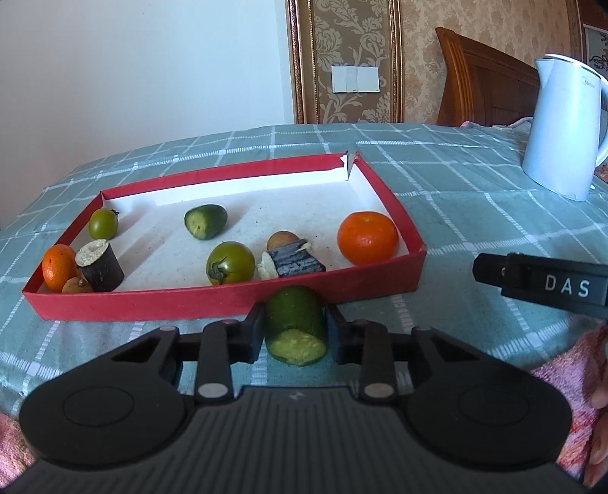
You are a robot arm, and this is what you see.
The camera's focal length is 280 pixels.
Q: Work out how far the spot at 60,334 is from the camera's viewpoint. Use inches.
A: 6.1 inches
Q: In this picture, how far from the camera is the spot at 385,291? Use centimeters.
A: 17.5 centimeters
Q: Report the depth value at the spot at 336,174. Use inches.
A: 12.6 inches
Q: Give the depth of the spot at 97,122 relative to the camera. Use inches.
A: 25.9 inches
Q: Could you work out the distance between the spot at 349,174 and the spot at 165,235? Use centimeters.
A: 21.2 centimeters
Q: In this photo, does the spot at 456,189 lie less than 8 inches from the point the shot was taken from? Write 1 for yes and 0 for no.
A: 0
